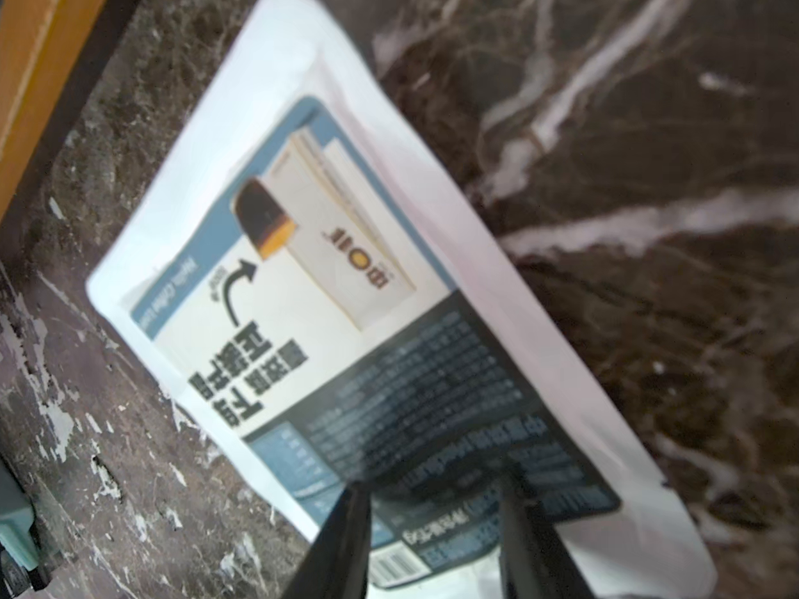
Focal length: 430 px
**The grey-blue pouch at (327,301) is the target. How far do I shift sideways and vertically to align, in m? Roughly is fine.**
Jog 0.02 meters to the left and 0.04 meters up.

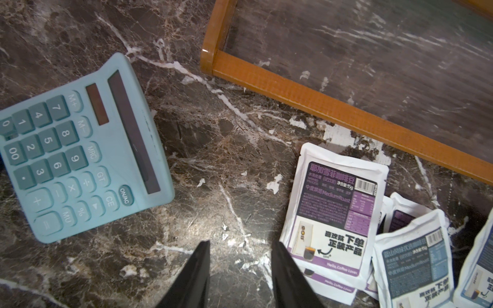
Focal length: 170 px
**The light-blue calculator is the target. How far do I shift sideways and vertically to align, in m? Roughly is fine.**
Jog 0.14 meters to the left and 0.02 meters up.

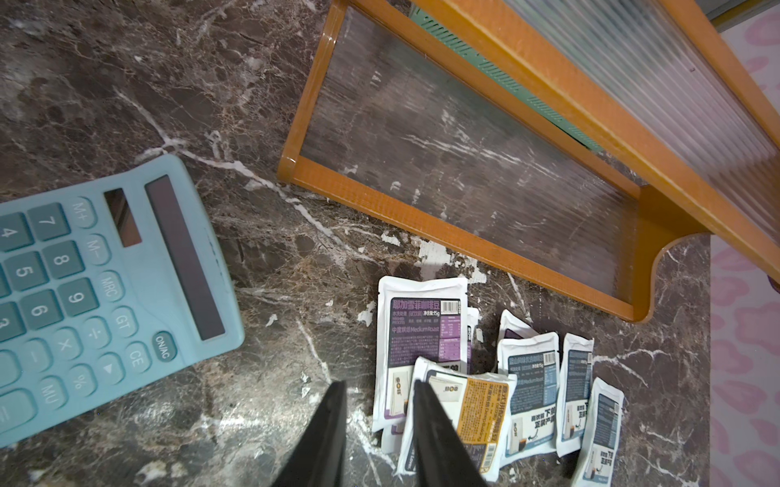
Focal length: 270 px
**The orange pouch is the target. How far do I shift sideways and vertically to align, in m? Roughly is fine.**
Jog 0.09 meters to the right and 0.16 meters down.

